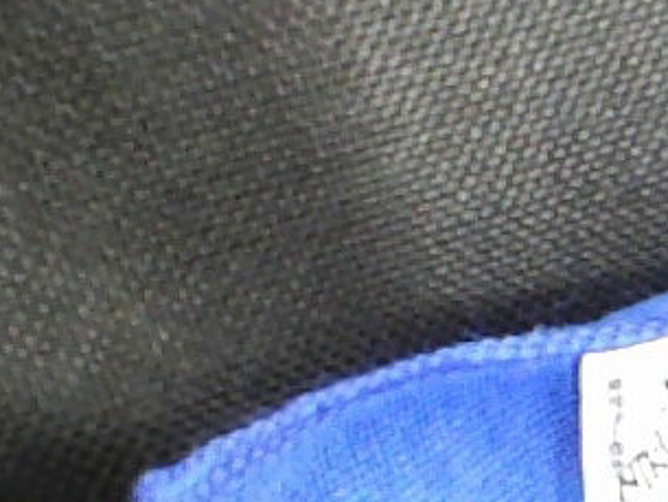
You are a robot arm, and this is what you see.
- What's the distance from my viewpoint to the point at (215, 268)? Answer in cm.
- 12.0 cm.
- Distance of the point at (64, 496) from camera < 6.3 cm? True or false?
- False.
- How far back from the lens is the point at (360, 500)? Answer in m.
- 0.122 m.
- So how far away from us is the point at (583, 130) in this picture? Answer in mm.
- 127 mm.
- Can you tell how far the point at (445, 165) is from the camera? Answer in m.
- 0.124 m.
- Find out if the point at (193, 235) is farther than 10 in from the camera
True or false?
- False.
